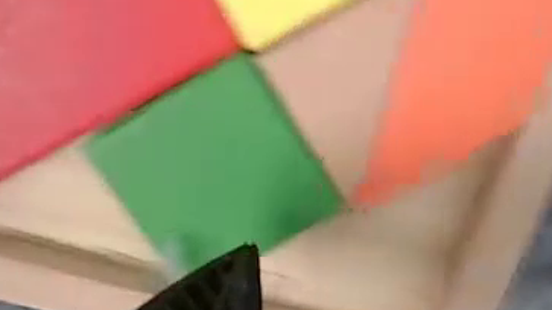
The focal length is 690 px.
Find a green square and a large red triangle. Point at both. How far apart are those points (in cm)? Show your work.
Green square: pixel (212, 167), depth ≈ 13.5 cm
Large red triangle: pixel (82, 11), depth ≈ 12.7 cm
Gap across the image ≈ 3.7 cm
Depth gap = 13.5 - 12.7 = 0.8 cm
Distance = √(gap across the image² + depth gap²) = √(3.7² + 0.8²) = 3.8 cm
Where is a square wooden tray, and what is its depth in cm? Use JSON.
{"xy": [383, 297], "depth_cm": 15.1}
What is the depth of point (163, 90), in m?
0.131
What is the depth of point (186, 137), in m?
0.133
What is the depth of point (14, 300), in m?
0.143
